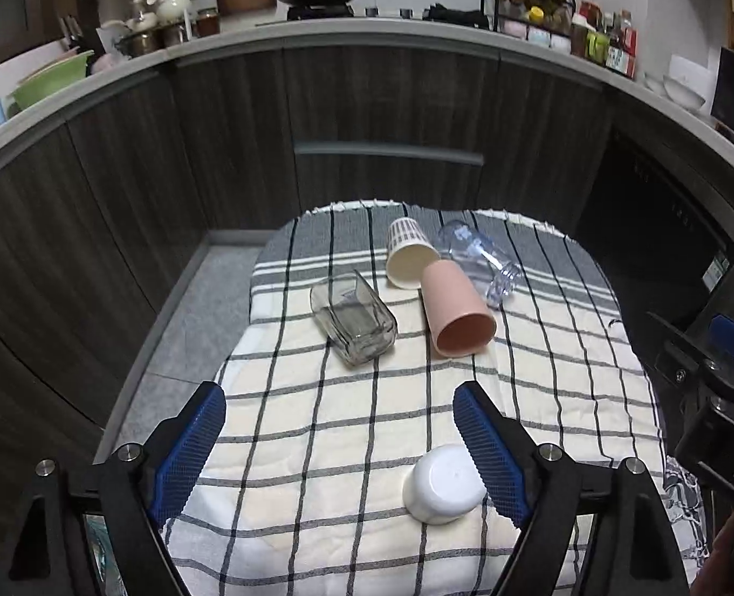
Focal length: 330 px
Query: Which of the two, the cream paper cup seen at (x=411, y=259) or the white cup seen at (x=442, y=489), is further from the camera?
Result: The cream paper cup.
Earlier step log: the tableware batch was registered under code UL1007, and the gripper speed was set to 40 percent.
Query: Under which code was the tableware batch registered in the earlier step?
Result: The tableware batch was registered under code UL1007.
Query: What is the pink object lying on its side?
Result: It is a cup.
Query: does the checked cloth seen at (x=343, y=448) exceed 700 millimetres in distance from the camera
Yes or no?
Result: No.
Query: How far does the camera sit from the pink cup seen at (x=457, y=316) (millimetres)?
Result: ~332 millimetres.
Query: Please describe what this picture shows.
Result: The picture shows a kitchen with dark cabinets, viewed from above a black gripper with blue pads, where several cups and glasses rest on a surface covered by a checked cloth.
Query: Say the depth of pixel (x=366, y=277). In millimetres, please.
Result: ~465 millimetres.
